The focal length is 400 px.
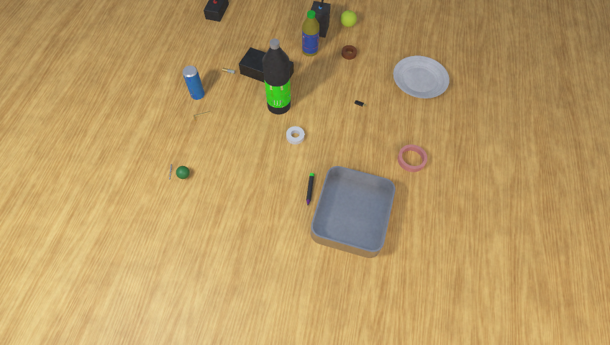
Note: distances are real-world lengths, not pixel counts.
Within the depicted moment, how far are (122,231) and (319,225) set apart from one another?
0.62 m

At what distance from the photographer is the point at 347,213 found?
1.30 m

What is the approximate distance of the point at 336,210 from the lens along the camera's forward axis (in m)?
1.31

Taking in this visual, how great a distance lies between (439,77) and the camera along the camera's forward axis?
5.156 feet

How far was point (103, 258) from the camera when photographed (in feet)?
4.02

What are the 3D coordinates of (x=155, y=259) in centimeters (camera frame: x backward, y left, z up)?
(-122.4, 45.4, -26.6)

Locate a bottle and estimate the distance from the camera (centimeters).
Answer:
[277, 78], 131.8 centimeters

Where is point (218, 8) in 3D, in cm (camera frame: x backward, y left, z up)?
(-168.5, 36.3, 68.8)

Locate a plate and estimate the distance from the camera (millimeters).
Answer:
(421, 77), 1579 millimeters

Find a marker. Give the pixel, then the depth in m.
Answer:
(310, 187), 1.329 m

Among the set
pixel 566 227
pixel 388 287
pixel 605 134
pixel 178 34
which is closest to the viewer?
pixel 388 287

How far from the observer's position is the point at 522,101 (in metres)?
1.53

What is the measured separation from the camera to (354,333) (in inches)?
44.56

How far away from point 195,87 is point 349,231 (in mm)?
751

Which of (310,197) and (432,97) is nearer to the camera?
(310,197)

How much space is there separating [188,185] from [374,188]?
0.62 metres

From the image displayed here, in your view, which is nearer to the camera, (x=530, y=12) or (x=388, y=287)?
(x=388, y=287)

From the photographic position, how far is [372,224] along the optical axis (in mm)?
1284

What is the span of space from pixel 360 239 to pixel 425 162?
1.183 feet

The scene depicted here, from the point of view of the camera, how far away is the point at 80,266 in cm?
121.2
